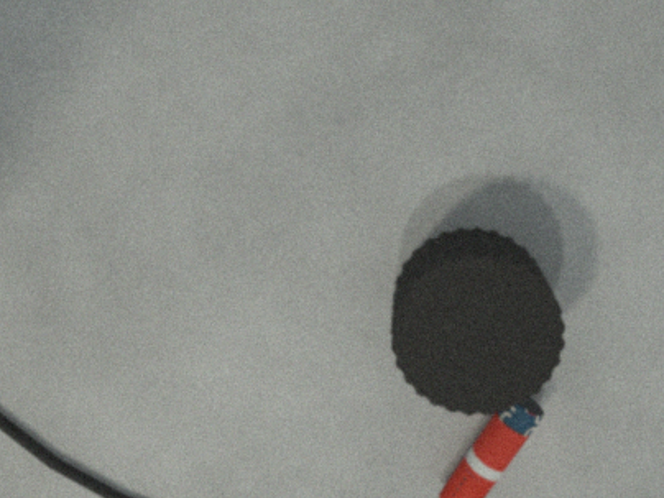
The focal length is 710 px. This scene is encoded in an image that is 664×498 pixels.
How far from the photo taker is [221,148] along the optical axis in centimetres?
24.1

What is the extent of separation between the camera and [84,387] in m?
0.274

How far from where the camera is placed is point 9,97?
24.4 centimetres

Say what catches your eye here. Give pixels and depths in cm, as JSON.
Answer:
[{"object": "battery", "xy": [488, 457], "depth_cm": 25.0}, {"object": "cap", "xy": [475, 322], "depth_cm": 21.7}]

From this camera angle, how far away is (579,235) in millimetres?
237

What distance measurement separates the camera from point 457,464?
0.268 m

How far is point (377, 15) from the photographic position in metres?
0.223

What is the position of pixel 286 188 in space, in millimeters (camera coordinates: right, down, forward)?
(-15, -21, 243)

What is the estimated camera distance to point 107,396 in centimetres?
27.5

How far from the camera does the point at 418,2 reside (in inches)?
8.67

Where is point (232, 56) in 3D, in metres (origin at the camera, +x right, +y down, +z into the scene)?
(-0.032, -0.063, 0.232)
